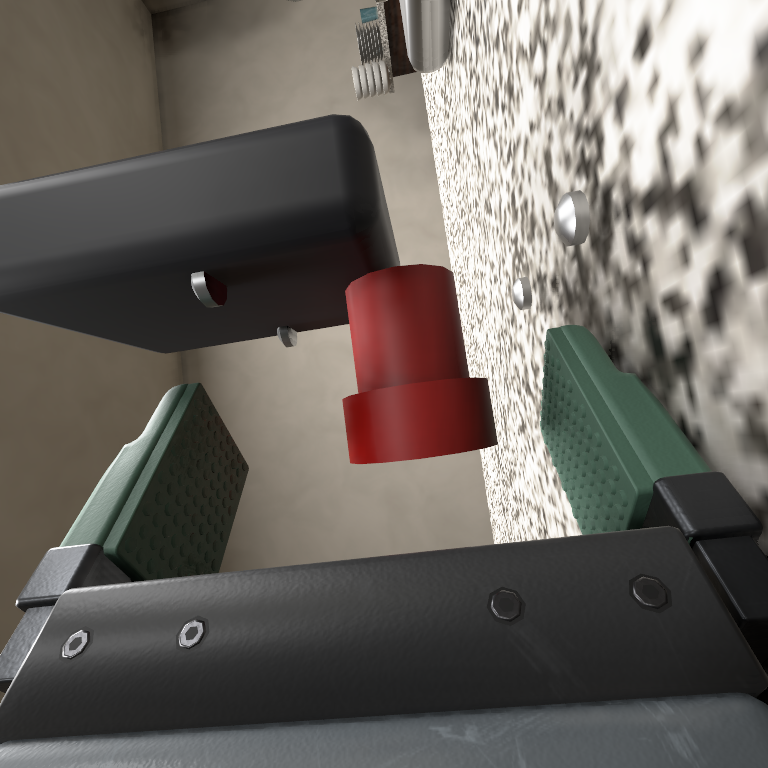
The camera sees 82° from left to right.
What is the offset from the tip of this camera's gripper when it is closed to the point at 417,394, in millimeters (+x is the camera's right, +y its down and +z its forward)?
(10, -4, -19)

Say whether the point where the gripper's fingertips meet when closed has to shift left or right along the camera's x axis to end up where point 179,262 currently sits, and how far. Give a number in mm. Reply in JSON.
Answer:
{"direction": "left", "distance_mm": 46}

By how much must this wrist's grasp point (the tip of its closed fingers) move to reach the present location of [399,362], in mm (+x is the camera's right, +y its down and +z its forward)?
(6, -12, -12)

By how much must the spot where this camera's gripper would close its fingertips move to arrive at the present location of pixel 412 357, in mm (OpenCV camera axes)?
(9, -14, -13)

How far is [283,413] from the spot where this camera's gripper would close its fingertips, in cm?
364.4

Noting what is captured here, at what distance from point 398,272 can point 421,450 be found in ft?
0.159

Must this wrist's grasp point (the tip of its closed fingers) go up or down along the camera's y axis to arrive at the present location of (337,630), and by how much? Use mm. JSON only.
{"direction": "down", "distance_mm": 26}

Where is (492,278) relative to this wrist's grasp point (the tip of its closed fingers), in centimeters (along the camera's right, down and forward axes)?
(6.6, -6.9, 13.0)

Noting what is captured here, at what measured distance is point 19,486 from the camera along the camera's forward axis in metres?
2.206

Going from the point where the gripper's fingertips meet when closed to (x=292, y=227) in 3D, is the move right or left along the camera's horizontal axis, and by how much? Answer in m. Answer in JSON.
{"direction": "left", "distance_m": 0.019}

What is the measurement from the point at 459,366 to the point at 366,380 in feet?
0.087

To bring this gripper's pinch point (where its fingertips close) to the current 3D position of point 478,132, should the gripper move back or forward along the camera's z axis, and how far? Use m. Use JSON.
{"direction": "forward", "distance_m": 0.107}

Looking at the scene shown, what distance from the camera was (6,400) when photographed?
7.231 feet

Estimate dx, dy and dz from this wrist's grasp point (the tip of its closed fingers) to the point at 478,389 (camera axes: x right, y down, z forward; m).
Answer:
(0.027, -0.005, -0.012)

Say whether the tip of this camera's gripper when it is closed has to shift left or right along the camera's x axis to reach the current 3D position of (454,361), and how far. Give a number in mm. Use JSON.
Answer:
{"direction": "right", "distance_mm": 21}

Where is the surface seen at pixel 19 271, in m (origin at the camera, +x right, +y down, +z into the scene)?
(-0.085, -0.026, 0.104)

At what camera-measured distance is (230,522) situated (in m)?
0.129

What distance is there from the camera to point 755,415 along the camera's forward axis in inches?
2.47

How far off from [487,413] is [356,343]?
0.042 metres

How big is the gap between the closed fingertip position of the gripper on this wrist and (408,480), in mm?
3460
